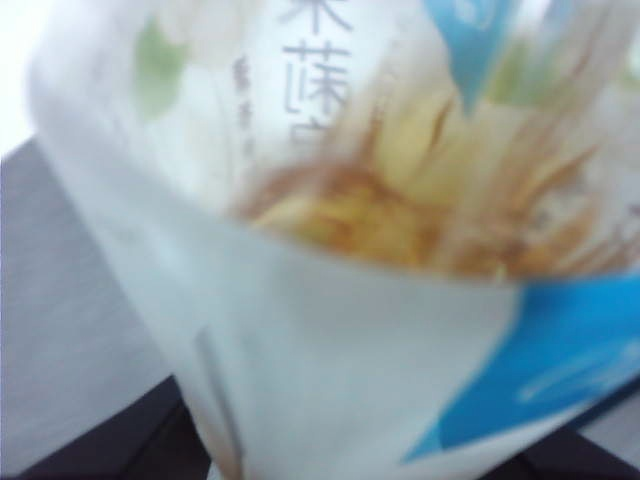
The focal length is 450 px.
(1) The spot at (263, 41) — depth? Give it in inches.
Solution: 8.9 inches.
(2) I want the depth gap: how far behind the spot at (425, 417) is the spot at (92, 42)? Give it in inches.
Solution: 4.2 inches.
(3) please estimate depth for the spot at (374, 429)
Give it in inches.
Solution: 3.3 inches.
(4) Is the spot at (394, 381) nearer than 10 inches to the camera or not?
Solution: Yes.
(5) From the spot at (374, 429), how far is the spot at (263, 41)? Give it in inches.
Solution: 7.9 inches.
(6) Depth estimate for the spot at (197, 159), please. Give it in inches.
Solution: 8.8 inches.
(7) Compute the depth of the spot at (96, 35) in camera coordinates. Give it in inches.
Solution: 8.9 inches.
